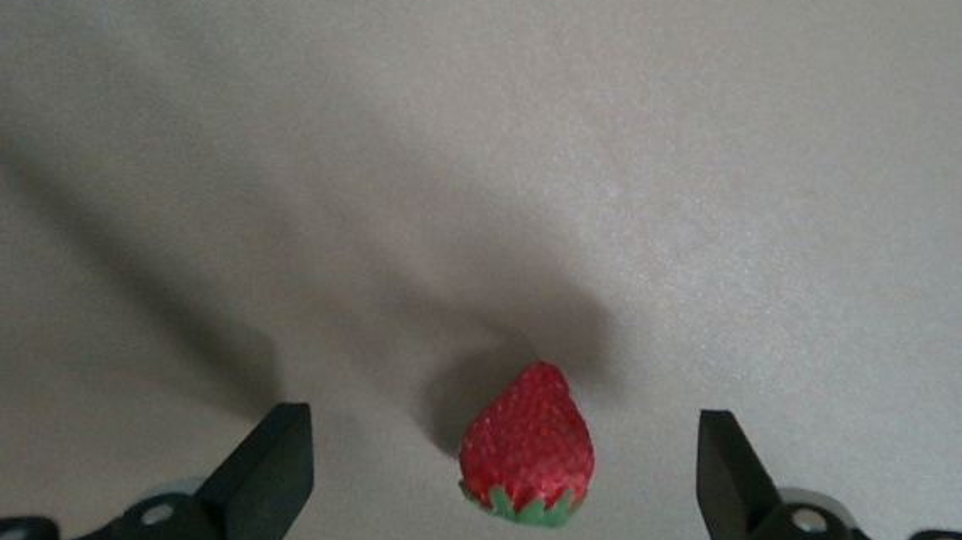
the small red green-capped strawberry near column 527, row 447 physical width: 1 inch
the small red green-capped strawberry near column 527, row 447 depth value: 6 inches
